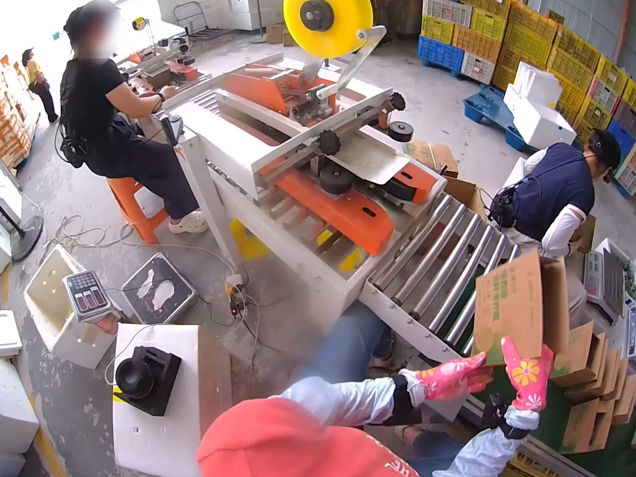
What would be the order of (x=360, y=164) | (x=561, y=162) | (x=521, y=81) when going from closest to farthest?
(x=360, y=164)
(x=561, y=162)
(x=521, y=81)

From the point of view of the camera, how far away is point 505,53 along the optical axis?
1.94 metres

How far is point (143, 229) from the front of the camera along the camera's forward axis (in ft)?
3.92

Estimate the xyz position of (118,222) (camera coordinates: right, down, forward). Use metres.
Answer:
(-1.195, -0.094, 1.347)

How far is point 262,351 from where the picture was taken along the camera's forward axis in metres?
1.04

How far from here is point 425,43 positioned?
2.34 m

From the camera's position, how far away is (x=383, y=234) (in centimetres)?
63.8

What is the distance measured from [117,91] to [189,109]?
393mm

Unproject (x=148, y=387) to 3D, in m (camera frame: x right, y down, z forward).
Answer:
(-0.421, 0.381, 0.526)

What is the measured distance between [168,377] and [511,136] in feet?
8.52

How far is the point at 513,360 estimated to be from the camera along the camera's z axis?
0.32 m

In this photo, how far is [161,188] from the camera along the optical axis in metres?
1.07

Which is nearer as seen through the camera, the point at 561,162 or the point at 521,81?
the point at 561,162

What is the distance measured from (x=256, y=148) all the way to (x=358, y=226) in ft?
0.95

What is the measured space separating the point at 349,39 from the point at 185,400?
3.085 feet

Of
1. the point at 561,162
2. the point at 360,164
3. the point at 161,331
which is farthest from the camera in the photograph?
the point at 561,162

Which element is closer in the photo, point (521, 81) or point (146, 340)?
point (146, 340)

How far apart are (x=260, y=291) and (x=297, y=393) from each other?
2.973ft

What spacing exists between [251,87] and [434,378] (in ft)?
2.77

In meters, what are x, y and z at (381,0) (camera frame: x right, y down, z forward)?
(0.851, -2.938, 2.416)

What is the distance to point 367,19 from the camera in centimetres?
39.0

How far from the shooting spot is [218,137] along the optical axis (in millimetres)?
604

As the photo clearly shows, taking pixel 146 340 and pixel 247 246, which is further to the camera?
pixel 247 246
